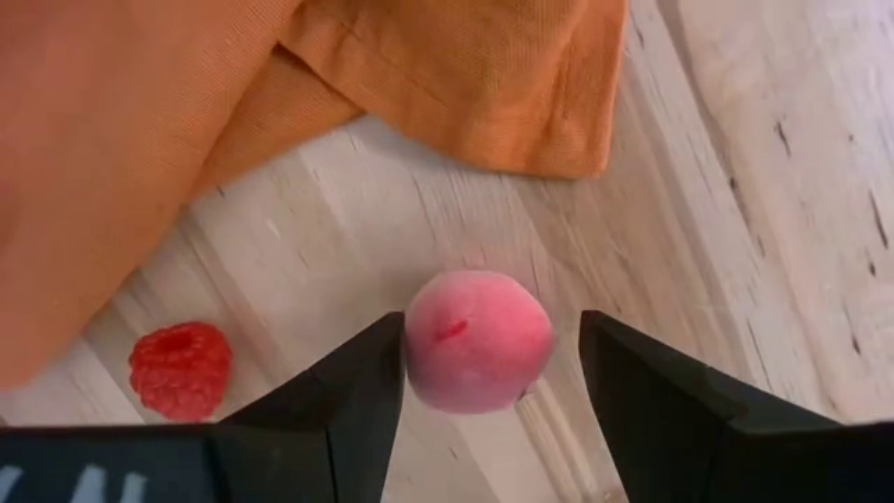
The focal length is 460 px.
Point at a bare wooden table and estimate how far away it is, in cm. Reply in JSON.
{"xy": [782, 166], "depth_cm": 10.2}
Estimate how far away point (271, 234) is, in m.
0.118
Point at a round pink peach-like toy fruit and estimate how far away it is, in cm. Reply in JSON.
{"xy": [477, 343], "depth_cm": 9.1}
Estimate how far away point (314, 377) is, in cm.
7.2
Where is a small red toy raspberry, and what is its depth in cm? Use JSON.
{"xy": [180, 369], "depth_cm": 11.1}
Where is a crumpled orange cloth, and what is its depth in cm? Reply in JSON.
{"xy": [169, 126], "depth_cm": 9.8}
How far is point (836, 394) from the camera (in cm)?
11.4
